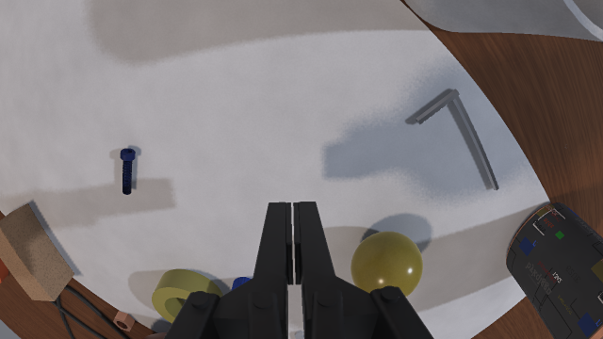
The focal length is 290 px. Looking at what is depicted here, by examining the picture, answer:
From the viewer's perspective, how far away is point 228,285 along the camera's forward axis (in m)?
0.191

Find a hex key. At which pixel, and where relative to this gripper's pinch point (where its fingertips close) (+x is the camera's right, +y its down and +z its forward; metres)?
(469, 127), offset (0.096, -0.044, 0.027)

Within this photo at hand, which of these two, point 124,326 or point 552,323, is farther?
point 124,326

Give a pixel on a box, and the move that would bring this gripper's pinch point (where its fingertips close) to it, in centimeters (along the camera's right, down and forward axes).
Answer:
(32, 255), offset (-22.5, 5.2, 4.7)

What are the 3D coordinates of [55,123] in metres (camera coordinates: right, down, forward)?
(-0.166, -0.031, 0.140)

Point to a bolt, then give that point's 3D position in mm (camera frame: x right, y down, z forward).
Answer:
(127, 169), at (-102, 0, 146)

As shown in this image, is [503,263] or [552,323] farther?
[503,263]

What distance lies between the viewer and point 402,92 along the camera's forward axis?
5.30 inches

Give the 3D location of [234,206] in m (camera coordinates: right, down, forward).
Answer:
(-0.039, 0.022, 0.163)

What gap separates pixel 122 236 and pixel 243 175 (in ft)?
0.365

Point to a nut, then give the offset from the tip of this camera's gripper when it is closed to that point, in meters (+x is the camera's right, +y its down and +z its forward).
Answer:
(125,319), offset (-0.166, 0.124, 0.101)

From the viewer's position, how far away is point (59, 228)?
177mm

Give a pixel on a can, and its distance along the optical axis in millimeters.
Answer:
(561, 271), 119 millimeters

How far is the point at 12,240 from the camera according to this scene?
14.1cm

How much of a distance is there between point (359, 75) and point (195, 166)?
3.93 inches

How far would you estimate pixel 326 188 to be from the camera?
0.157m

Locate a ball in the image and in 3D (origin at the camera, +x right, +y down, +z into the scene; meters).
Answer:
(386,263), at (0.044, 0.048, 0.136)

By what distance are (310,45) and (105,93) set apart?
0.387ft

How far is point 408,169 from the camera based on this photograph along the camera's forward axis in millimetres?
152

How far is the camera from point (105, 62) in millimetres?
126

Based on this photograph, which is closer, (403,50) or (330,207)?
(403,50)

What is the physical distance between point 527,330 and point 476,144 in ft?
1.060

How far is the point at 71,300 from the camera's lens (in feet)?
0.739
